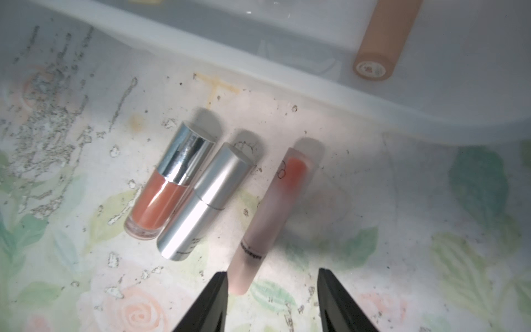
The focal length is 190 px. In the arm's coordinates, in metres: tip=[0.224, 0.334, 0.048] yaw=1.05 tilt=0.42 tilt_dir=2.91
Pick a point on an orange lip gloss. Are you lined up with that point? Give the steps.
Orange lip gloss: pixel (160, 195)
Spot straight below the gripper: (275, 246)
Gap right in the picture ≈ -0.070 m
Gap up in the picture ≈ 0.035 m
Picture right, in the arm's axes = (cos(yaw), sin(yaw)) = (cos(1.05), sin(1.05)) = (0.498, 0.867)
Picture up, in the arm's axes = (-sin(yaw), cos(yaw)) = (-0.867, 0.498)
Move = gap right * picture right + gap up * picture up = -0.070 * (0.498, 0.867) + 0.035 * (-0.867, 0.498) = (-0.065, -0.043) m
Target = tip + move = (0.224, 0.334) + (-0.065, -0.043) = (0.159, 0.291) m
Distance to move = sqrt((-0.065)^2 + (-0.043)^2) = 0.078 m
Lined up (within 0.02 m)? 0.078 >= 0.02, so no
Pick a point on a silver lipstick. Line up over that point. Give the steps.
Silver lipstick: pixel (201, 201)
Spot straight below the gripper: (275, 246)
Gap right in the picture ≈ -0.043 m
Gap up in the picture ≈ 0.032 m
Picture right, in the arm's axes = (cos(yaw), sin(yaw)) = (cos(1.05), sin(1.05)) = (0.498, 0.867)
Picture up, in the arm's axes = (-sin(yaw), cos(yaw)) = (-0.867, 0.498)
Move = gap right * picture right + gap up * picture up = -0.043 * (0.498, 0.867) + 0.032 * (-0.867, 0.498) = (-0.049, -0.021) m
Target = tip + move = (0.224, 0.334) + (-0.049, -0.021) = (0.175, 0.313) m
Distance to move = sqrt((-0.049)^2 + (-0.021)^2) = 0.053 m
Lined up already (within 0.02 m)? 0.053 >= 0.02, so no
